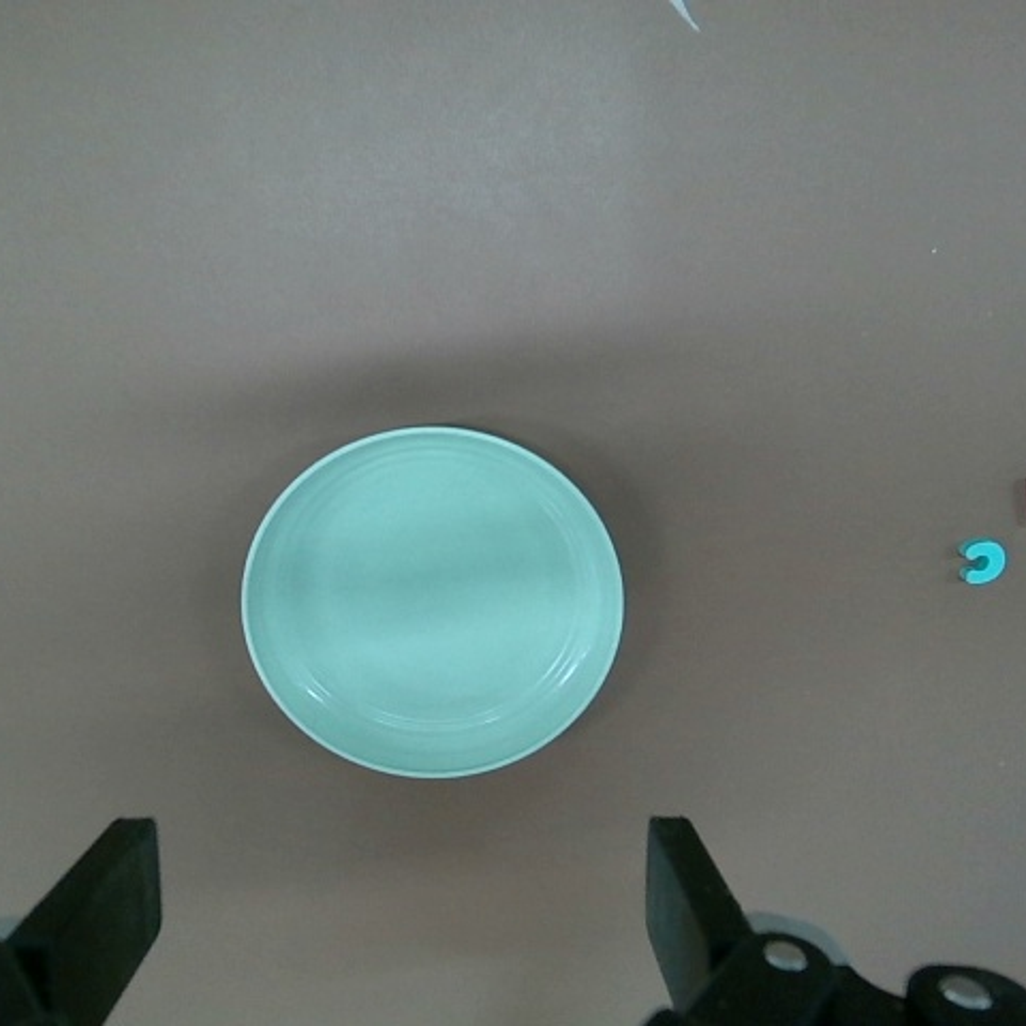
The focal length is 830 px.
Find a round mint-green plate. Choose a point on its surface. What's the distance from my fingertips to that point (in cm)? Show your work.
Where the fingertips would meet: at (405, 835), depth: about 16.4 cm
Round mint-green plate: at (434, 578), depth: about 44.6 cm
Ahead = object depth - fingertip depth = 44.6 - 16.4 = 28.2 cm
Right of the fingertips: about -0.2 cm
Down from the fingertips: about -3.2 cm
Distance = sqrt(ahead^2 + right^2 + down^2) = sqrt(28.2^2 + (-0.2)^2 + (-3.2)^2) = 28.4 cm
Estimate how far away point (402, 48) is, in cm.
37.4
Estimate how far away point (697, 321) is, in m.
0.411
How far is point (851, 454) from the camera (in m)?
0.432
